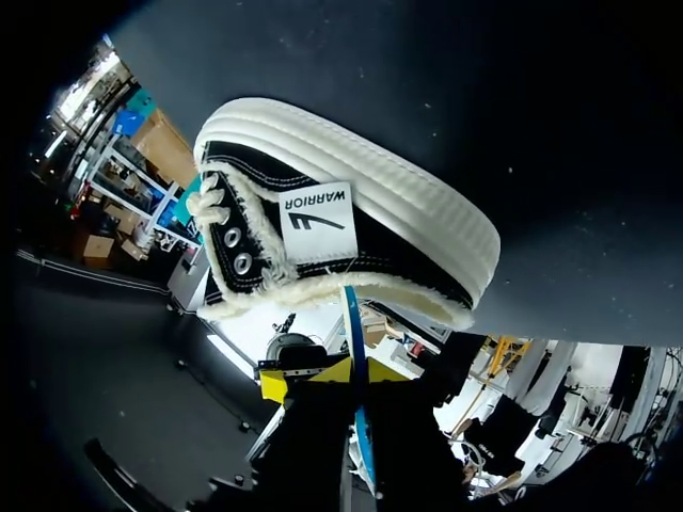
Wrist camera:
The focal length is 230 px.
How far from the camera would you say the shoe located at (x=342, y=236) is?
(A) 5 cm
(B) 7 cm
(C) 14 cm
(D) 10 cm
D
Quick one: depth of the point at (x=394, y=137)?
(A) 9 cm
(B) 5 cm
A
Find which of the point at (x=218, y=387) and the point at (x=443, y=413) lies farther from the camera.
(A) the point at (x=218, y=387)
(B) the point at (x=443, y=413)
B
Is the point at (x=503, y=361) more remote from the camera than the point at (x=245, y=389)?
(A) Yes
(B) No
B
what depth is the point at (x=212, y=338) at
(A) 2336 cm
(B) 565 cm
(C) 1149 cm
(D) 278 cm
D
